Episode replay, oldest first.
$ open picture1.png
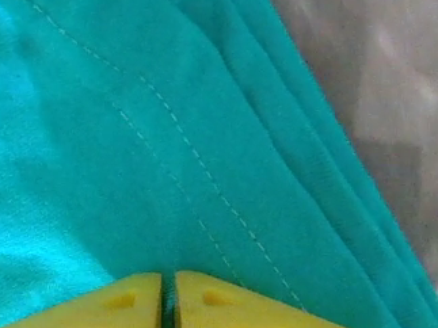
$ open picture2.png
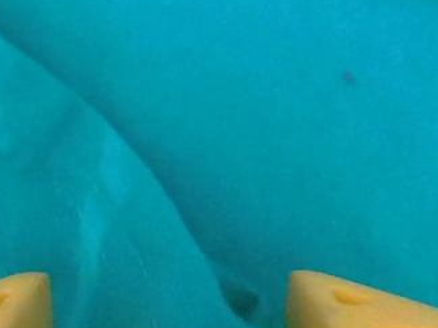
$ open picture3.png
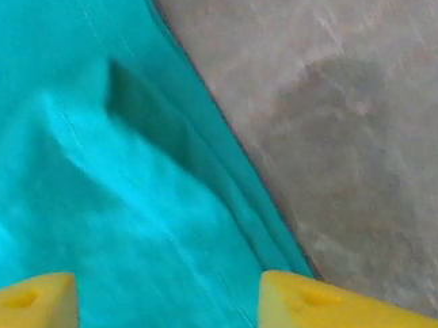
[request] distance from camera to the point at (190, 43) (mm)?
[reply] 145
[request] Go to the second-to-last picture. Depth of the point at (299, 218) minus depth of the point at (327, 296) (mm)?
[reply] 27
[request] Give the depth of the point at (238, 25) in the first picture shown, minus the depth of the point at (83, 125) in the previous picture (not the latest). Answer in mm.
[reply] -25
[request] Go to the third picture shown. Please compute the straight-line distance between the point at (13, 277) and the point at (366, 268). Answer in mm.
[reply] 101
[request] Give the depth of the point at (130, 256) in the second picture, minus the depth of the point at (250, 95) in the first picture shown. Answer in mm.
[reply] 21
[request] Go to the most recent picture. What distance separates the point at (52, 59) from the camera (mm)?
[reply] 151
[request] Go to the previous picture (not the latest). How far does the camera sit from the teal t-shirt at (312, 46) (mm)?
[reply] 111
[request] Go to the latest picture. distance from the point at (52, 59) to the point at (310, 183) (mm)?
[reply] 82
